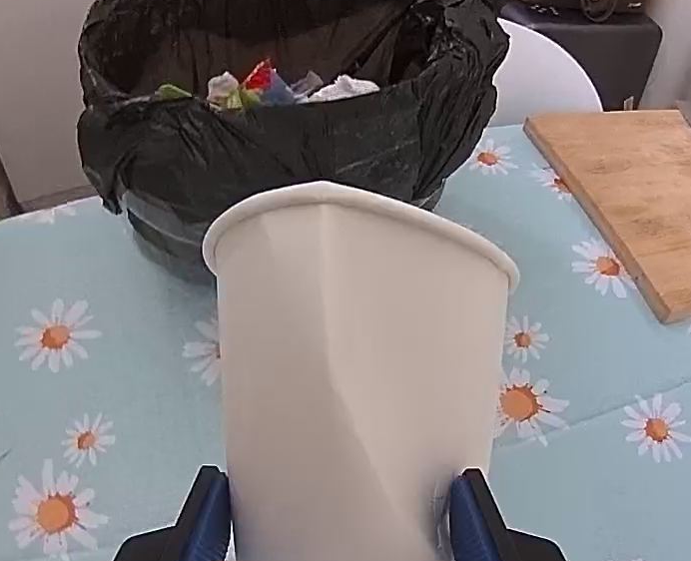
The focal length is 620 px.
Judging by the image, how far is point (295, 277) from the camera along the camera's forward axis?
103mm

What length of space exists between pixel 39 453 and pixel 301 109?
270 millimetres

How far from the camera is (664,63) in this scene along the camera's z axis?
1.13 metres

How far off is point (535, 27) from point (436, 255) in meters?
1.04

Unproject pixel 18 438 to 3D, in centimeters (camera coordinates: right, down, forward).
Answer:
(-21.7, 10.1, 35.7)

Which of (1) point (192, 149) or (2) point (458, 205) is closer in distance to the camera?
(1) point (192, 149)

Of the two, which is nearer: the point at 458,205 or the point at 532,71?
the point at 458,205

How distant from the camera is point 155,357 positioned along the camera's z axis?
15.87 inches

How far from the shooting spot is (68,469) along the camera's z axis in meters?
0.35

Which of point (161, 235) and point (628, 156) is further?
point (628, 156)

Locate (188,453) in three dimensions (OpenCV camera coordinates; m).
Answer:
(-0.097, 0.105, 0.359)

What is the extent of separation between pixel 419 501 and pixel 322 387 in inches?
1.10

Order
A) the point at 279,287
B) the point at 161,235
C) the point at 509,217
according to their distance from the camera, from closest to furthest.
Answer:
the point at 279,287 < the point at 161,235 < the point at 509,217

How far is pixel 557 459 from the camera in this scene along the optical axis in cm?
36.5

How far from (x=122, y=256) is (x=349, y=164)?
0.24 meters

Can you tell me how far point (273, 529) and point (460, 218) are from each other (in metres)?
0.43

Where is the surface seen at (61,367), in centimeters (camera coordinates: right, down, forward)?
(-19.8, 5.8, 39.5)

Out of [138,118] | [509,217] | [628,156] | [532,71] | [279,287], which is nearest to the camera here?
[279,287]

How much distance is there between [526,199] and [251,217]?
0.46m

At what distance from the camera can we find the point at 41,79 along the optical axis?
4.166 feet

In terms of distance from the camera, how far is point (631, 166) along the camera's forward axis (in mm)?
540

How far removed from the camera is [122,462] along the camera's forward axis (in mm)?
351

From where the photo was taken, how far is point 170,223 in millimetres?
341
